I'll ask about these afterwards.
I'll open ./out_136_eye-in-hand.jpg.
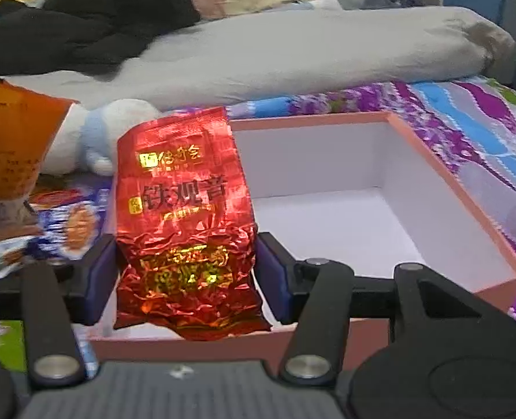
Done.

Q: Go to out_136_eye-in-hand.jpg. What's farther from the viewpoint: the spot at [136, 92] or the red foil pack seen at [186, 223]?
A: Between the spot at [136, 92] and the red foil pack seen at [186, 223], the object deeper in the scene is the spot at [136, 92].
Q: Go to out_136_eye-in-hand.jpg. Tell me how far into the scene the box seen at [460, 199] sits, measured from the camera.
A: As far as I can tell, the box seen at [460, 199] is 40.4 centimetres from the camera.
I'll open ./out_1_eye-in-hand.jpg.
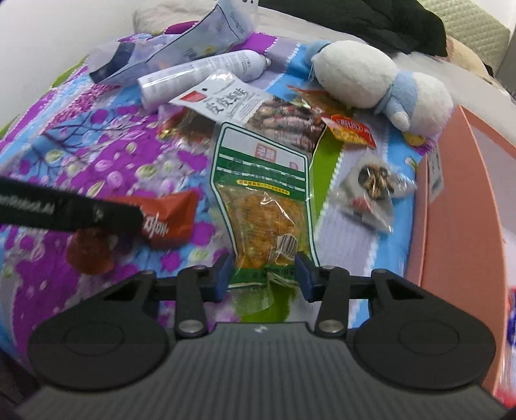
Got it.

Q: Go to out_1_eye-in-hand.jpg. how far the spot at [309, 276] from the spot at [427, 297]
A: Measured in 3D, the distance from the spot at [309, 276] to the spot at [427, 297] is 5.0 centimetres.
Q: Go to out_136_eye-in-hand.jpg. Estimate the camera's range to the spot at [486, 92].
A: Measured from the camera, the spot at [486, 92] is 89.3 centimetres away.
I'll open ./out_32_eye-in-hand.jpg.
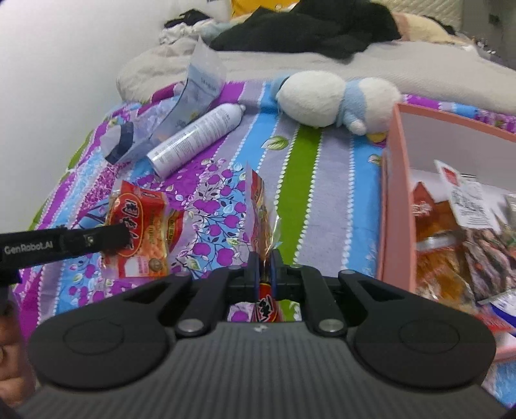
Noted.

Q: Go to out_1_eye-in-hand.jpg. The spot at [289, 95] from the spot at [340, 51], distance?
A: The vector from the spot at [289, 95] to the spot at [340, 51] has a length of 10.9 centimetres.
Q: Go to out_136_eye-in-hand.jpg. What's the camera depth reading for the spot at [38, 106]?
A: Relative to the camera, the spot at [38, 106] sits at a depth of 17.6 centimetres.
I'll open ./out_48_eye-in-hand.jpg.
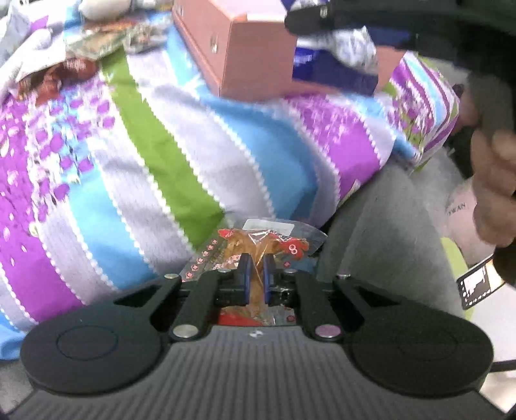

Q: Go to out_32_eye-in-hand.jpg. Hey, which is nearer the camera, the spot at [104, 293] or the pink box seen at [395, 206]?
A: In the comparison between the spot at [104, 293] and the pink box seen at [395, 206], the closer to the camera is the pink box seen at [395, 206].
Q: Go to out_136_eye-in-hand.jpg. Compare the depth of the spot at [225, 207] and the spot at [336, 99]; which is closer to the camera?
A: Between the spot at [225, 207] and the spot at [336, 99], the one closer to the camera is the spot at [225, 207].
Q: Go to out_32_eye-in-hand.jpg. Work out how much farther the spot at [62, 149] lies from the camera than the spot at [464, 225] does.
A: The depth gap between the spot at [464, 225] and the farther spot at [62, 149] is 66.6 centimetres.
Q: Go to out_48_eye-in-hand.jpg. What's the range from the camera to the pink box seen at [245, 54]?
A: Measured from the camera, the pink box seen at [245, 54] is 21.5 centimetres away.
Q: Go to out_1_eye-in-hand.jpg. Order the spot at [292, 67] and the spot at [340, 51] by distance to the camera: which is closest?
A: For the spot at [292, 67] versus the spot at [340, 51], closer to the camera is the spot at [340, 51].
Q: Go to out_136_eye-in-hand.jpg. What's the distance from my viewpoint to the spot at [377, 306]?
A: Relative to the camera, the spot at [377, 306] sits at a depth of 9.4 centimetres.
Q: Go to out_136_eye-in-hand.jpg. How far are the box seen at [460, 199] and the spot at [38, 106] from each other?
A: The straight-line distance between the box seen at [460, 199] and the spot at [38, 106] is 38.5 centimetres.
